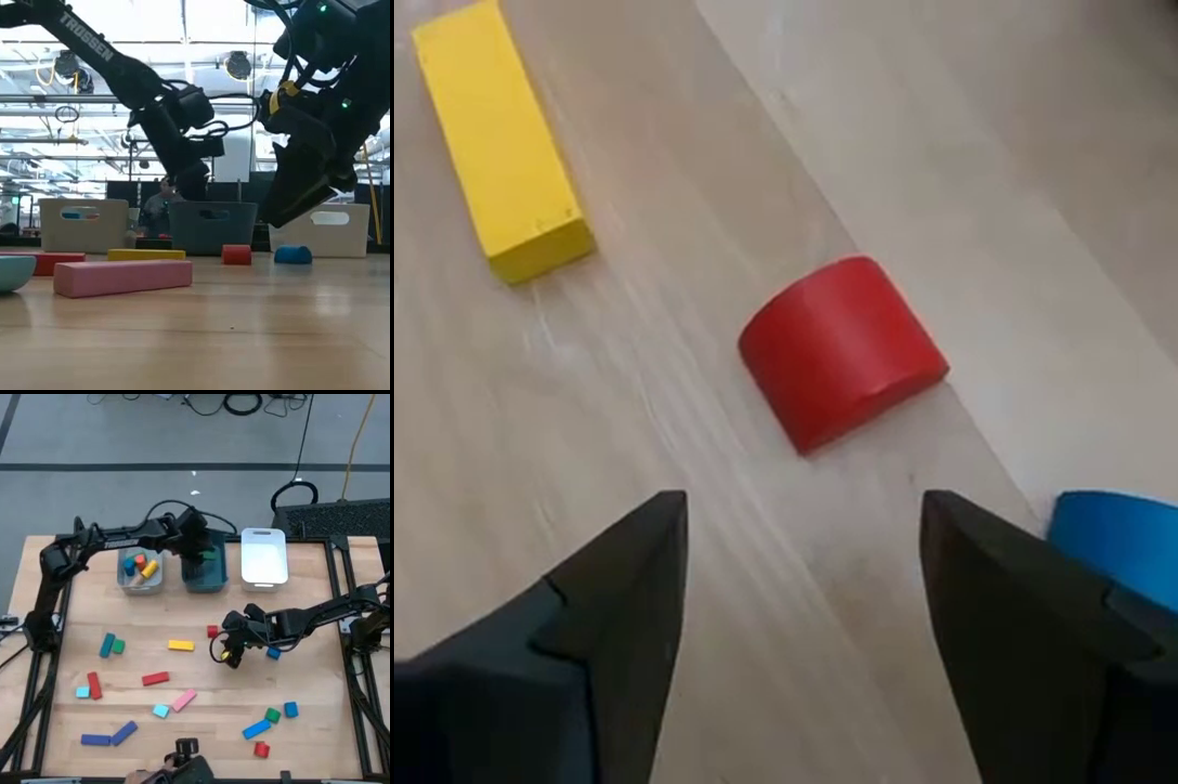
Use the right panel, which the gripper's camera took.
What's the forward offset of the yellow bar seen at 501,133 from the fingertips along the tool axis? No need to be exact.

86 mm.

Left or right of the gripper: the yellow bar seen at 501,133?

Left.

State the up/down offset of the yellow bar seen at 501,133 from the gripper's pointing line in the gripper frame. No need to be exact.

Up 55 mm.

